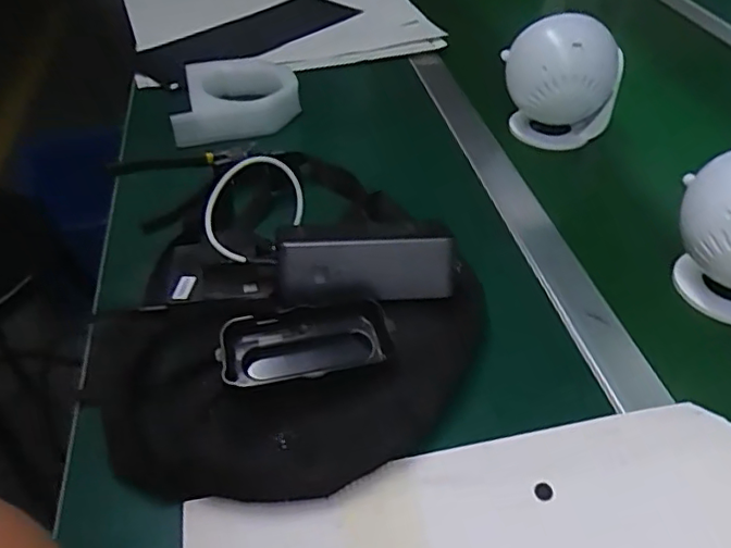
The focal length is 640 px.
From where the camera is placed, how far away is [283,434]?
1.240ft

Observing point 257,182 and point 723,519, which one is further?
point 257,182

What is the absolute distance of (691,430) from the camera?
1.316ft

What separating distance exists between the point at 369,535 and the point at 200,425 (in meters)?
0.117

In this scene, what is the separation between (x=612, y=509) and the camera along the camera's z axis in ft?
1.209

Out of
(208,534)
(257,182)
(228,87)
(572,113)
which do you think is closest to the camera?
(208,534)

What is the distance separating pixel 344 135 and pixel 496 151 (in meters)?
0.173

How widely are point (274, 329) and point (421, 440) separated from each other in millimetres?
121

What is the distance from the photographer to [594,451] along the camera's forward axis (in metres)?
0.396

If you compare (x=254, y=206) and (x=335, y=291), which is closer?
(x=335, y=291)

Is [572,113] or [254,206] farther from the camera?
[572,113]

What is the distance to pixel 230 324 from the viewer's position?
16.48 inches

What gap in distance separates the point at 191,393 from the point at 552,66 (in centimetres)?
45.1

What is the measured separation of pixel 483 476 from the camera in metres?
0.384

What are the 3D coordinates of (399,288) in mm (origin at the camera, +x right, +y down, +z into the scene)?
(25, 11, 461)

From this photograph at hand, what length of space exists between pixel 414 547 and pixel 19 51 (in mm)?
931

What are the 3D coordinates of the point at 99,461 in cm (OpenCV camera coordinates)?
(-15.4, 10.8, 37.1)

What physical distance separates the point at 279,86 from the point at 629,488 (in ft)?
1.745

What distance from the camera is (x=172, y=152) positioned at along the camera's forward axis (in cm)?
66.2

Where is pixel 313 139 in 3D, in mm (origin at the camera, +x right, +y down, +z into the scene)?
(-55, -143, 682)

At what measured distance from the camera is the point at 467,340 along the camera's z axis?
0.448 metres

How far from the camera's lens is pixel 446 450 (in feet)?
1.306

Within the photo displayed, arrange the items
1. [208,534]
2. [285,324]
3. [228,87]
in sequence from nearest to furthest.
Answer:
[208,534] → [285,324] → [228,87]
